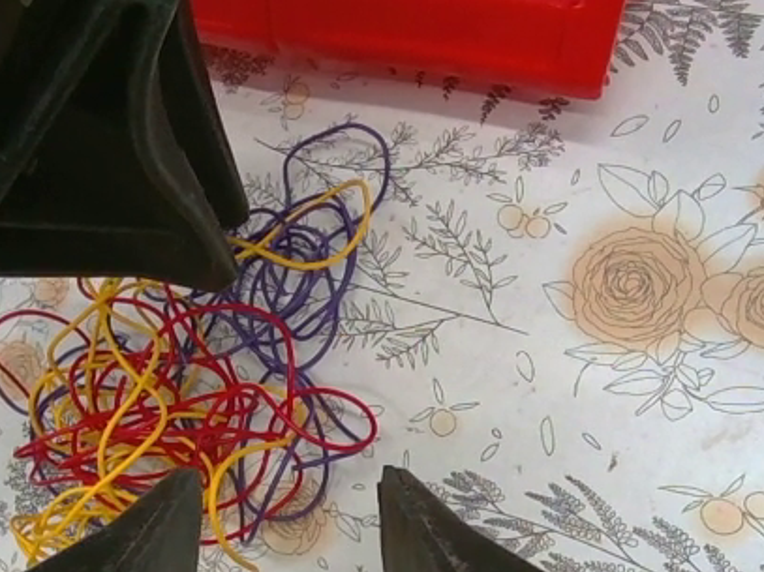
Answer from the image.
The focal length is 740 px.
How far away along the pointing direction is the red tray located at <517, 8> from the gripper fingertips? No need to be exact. ~16 cm.
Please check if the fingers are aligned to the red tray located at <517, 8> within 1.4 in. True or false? False.
